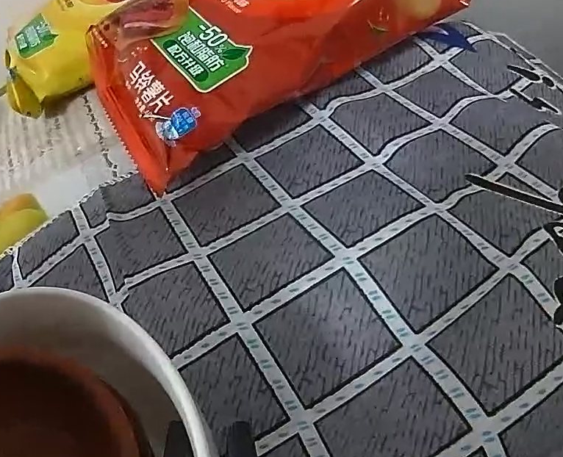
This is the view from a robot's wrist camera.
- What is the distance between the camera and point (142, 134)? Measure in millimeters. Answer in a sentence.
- From the lens, point (142, 134) is about 192 mm away.
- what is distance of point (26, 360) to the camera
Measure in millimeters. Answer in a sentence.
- Point (26, 360) has a depth from the camera of 104 mm.
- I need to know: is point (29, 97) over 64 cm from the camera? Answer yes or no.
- No
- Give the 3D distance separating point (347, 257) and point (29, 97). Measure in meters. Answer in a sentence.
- In the real scene, point (347, 257) and point (29, 97) are separated by 0.23 m, point to point.
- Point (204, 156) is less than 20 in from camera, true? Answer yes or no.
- Yes
